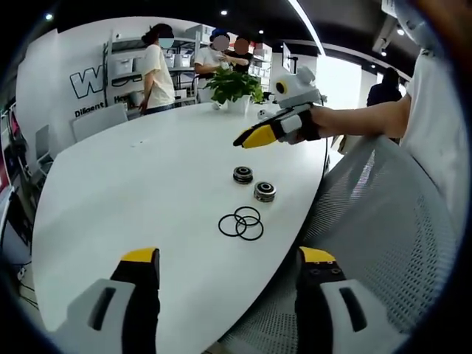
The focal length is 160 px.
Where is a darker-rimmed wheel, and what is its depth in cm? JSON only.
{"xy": [243, 175], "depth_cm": 32.1}
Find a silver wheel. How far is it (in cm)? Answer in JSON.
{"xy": [265, 190], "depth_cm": 28.3}
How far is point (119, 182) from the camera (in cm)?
30.8
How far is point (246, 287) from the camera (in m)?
0.156
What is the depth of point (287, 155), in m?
0.454
